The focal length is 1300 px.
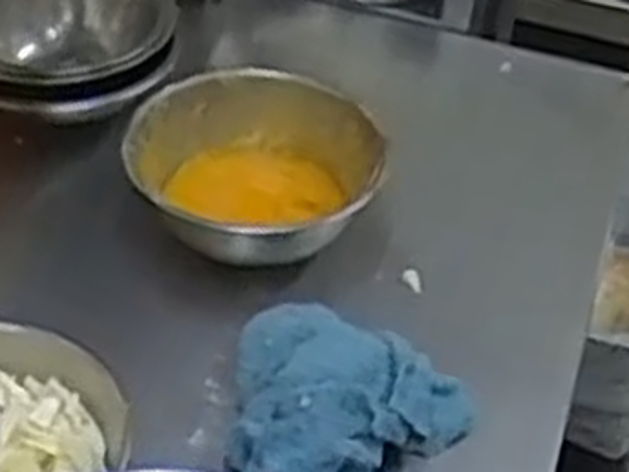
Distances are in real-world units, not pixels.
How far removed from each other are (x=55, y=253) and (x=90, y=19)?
187 millimetres

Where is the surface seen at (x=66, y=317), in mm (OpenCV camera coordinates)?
(-192, 63, 1010)

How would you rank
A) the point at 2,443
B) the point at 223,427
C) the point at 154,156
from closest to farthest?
the point at 2,443
the point at 223,427
the point at 154,156

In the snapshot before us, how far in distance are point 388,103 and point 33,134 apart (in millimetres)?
323

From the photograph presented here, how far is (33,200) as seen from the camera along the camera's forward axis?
100.1 cm

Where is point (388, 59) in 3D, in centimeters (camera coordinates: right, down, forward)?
(6.4, -15.3, 112.6)

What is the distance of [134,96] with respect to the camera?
950 mm

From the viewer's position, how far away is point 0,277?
0.994 metres

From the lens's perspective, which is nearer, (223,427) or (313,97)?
(223,427)

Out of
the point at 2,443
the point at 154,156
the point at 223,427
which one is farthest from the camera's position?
the point at 154,156

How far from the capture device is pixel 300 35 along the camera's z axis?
111.5 cm

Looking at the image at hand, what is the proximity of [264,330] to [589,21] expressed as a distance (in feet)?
5.988

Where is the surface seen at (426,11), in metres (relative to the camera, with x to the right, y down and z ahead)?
(0.096, -0.192, 1.117)

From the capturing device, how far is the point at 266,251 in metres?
0.817

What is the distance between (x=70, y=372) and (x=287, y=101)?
28.2 centimetres

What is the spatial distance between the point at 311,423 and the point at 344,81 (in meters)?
0.506

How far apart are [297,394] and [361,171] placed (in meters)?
0.233

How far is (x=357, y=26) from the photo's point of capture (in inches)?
43.91

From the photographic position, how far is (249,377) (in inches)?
30.31

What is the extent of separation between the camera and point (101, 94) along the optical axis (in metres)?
0.942

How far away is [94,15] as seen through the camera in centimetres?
102.5
